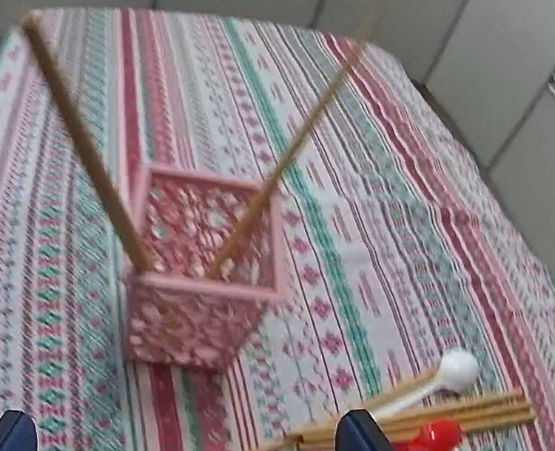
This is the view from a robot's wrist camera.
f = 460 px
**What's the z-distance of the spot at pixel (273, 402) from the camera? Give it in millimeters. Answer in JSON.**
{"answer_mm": 280}

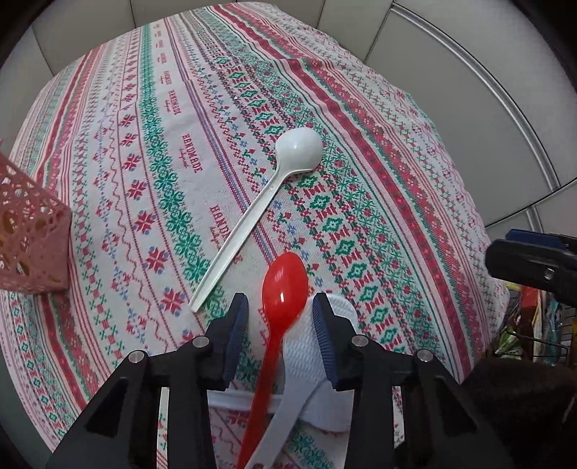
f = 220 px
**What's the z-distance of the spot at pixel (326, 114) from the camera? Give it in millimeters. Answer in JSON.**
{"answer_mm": 181}

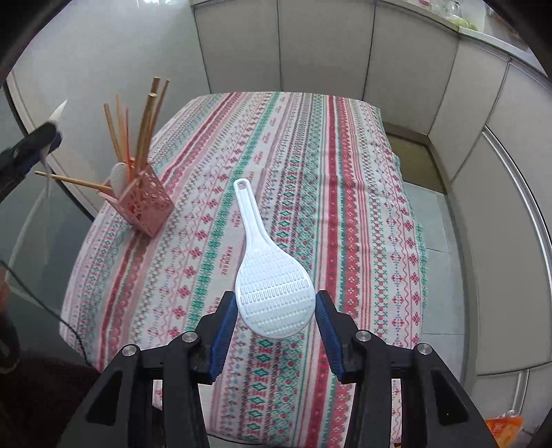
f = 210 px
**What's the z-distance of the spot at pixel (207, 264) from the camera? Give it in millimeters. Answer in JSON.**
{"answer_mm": 291}

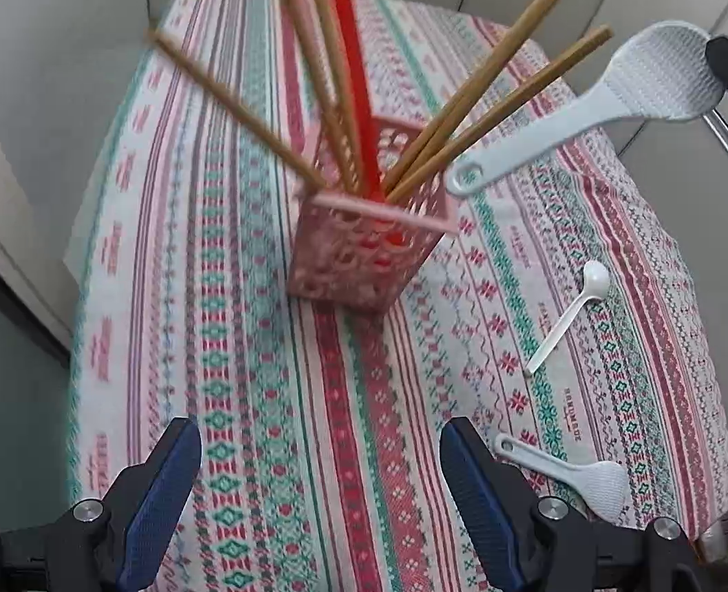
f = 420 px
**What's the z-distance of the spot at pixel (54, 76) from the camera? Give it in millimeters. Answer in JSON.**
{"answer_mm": 443}

